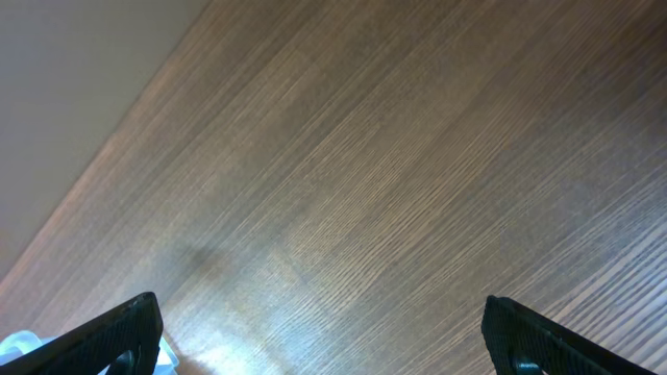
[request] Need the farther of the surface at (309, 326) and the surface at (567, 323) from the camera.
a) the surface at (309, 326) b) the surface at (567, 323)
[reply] a
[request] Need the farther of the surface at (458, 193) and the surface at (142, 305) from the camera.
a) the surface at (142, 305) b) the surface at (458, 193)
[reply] b
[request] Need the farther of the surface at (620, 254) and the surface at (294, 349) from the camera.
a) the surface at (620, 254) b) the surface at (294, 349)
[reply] b
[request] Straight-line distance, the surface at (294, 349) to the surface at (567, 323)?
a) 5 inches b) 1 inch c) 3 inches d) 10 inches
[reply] d
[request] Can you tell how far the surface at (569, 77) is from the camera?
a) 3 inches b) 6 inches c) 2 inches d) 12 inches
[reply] d
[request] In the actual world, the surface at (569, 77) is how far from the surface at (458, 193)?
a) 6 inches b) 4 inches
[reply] a
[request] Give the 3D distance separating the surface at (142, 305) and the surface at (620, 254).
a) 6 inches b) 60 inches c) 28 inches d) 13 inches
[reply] d
